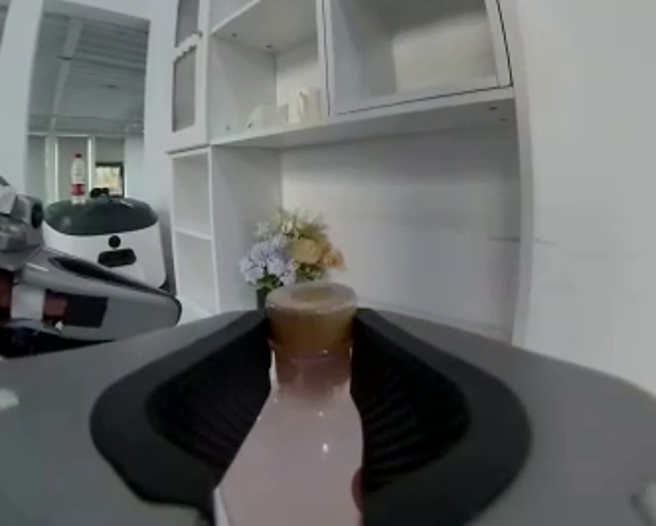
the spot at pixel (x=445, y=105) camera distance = 326 millimeters
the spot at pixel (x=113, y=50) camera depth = 1879 millimeters
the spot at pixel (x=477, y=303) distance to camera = 610 millimeters
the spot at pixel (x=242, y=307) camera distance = 859 millimeters
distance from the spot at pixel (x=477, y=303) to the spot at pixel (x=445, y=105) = 432 millimeters
